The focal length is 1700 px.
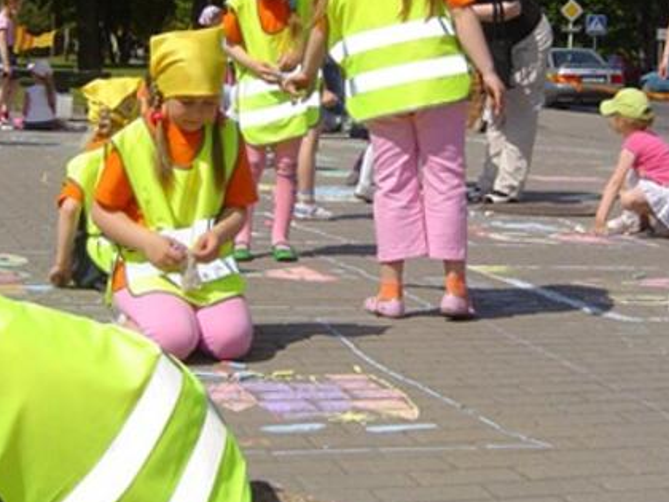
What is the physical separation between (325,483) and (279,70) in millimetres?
4295

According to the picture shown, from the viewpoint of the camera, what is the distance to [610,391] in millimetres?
6410

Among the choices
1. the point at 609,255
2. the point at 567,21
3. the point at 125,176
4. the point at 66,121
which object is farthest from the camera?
the point at 567,21

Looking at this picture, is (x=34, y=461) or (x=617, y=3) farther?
(x=617, y=3)

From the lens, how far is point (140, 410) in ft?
12.9

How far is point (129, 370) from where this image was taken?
155 inches

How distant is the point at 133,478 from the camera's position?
154 inches

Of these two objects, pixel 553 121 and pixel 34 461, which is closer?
pixel 34 461

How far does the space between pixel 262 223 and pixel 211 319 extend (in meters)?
4.88

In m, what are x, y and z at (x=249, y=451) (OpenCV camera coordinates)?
(-0.27, 0.63, 5.30)

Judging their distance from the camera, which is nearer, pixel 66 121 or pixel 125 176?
pixel 125 176

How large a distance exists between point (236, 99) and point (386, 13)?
7.64 ft

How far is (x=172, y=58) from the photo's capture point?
618cm

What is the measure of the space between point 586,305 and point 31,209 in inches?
192

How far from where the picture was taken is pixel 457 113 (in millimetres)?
7585

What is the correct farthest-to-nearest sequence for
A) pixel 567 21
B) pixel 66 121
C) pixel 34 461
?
1. pixel 567 21
2. pixel 66 121
3. pixel 34 461

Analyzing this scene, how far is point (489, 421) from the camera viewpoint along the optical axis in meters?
5.84

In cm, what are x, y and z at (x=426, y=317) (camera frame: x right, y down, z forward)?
(42, 31, 784)

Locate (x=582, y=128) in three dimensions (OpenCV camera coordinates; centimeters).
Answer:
(374, -185, 2556)

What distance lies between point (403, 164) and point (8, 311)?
12.7 feet

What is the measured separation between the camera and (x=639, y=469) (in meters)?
5.27

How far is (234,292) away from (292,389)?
61 centimetres

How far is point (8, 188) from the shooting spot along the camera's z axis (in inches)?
527
